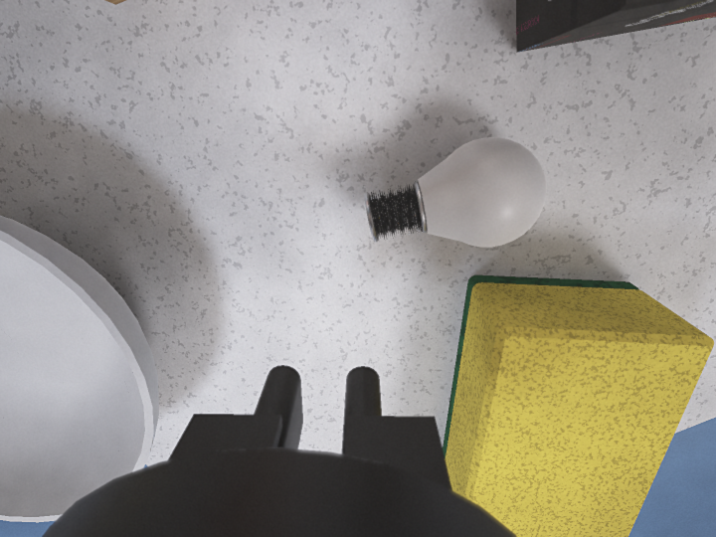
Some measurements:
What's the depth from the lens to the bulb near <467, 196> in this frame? ~107 millimetres
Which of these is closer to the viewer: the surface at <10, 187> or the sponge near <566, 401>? The sponge near <566, 401>
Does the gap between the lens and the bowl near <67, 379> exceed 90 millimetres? Yes
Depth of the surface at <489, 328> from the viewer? ~119 millimetres
